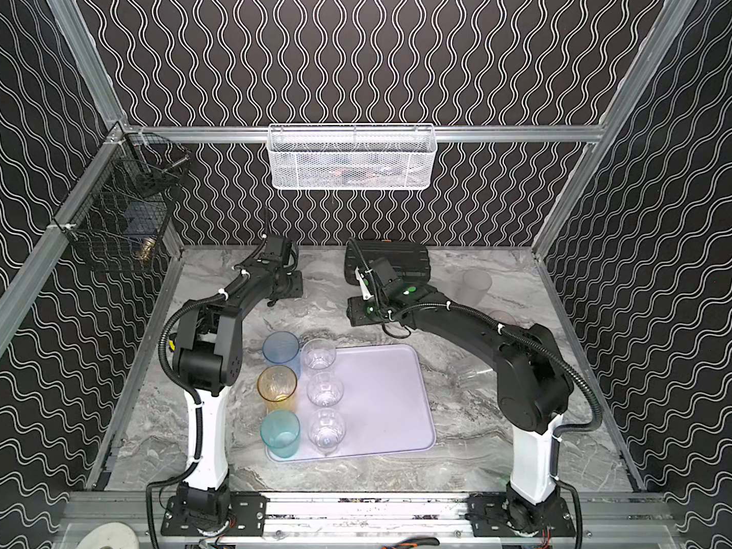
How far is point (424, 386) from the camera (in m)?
0.923
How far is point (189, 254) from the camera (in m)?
1.218
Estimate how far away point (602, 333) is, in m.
0.965
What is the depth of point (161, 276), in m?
1.198
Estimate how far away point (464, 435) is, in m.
0.865
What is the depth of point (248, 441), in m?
0.853
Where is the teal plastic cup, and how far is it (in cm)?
(280, 431), 85.3 cm
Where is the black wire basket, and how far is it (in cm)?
(118, 214), 95.2 cm
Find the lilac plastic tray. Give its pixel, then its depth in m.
(386, 408), 0.896 m
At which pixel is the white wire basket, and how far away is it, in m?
(308, 156), 1.298 m
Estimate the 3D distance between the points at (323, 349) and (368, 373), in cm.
12.7
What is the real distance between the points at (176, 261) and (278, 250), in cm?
56.9
